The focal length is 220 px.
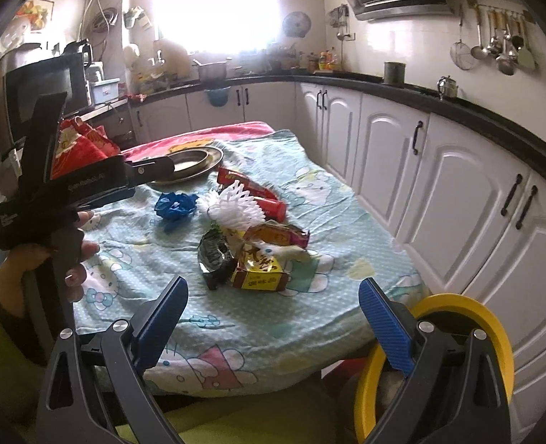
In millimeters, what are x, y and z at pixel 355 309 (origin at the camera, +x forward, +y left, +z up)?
(205, -85, -90)

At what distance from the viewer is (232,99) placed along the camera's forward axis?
144.4 cm

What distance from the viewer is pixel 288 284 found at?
0.237m

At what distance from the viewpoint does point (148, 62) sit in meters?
1.231

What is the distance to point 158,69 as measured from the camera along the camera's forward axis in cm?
135.6

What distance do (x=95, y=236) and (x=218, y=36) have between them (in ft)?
6.894

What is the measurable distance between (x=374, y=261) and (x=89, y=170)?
0.985 ft

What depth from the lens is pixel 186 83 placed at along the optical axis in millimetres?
1612

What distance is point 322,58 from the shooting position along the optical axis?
5.142 ft

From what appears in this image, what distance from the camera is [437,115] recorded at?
19.75 inches

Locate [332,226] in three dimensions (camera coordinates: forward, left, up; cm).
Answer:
(30.8, -8.6, -0.7)

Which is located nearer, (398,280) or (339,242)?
(398,280)

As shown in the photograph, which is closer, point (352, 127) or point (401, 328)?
point (401, 328)

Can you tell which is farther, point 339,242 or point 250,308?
point 339,242

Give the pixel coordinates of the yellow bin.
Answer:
(491, 328)

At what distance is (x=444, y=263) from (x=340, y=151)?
835 millimetres

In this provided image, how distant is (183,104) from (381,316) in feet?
5.668

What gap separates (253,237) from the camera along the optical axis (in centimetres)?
24.9
